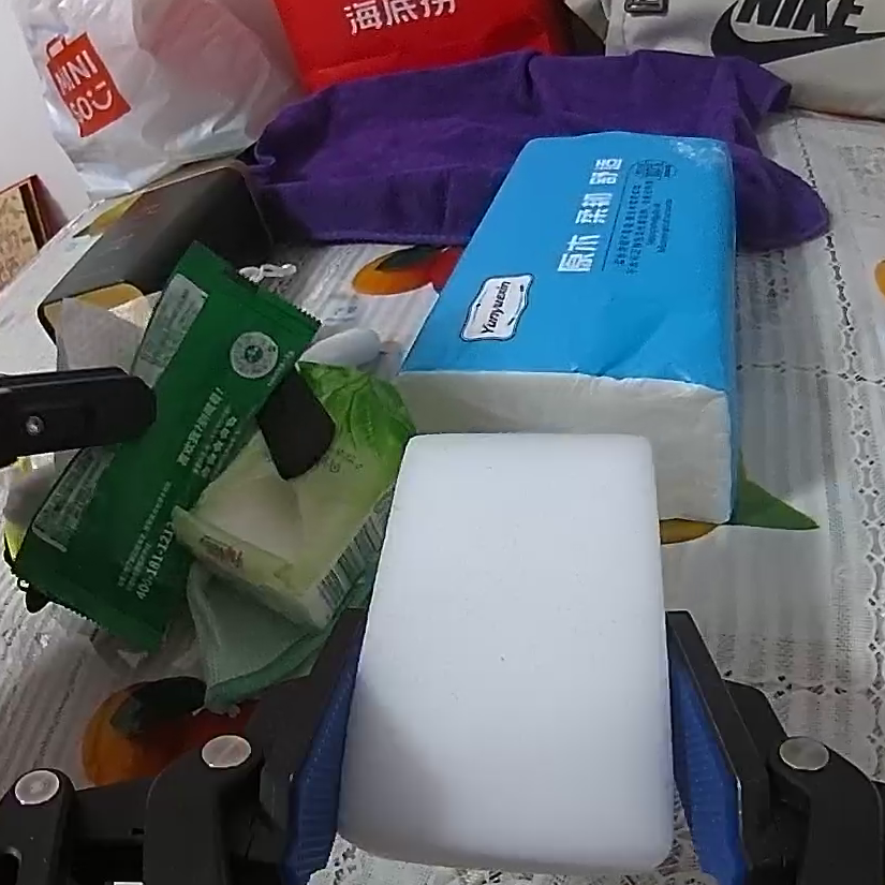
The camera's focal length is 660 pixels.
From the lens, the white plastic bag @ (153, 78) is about 0.427 metres away.
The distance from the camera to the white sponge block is 0.092 metres.
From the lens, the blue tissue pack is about 0.171 metres away.
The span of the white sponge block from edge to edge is 0.048 metres.
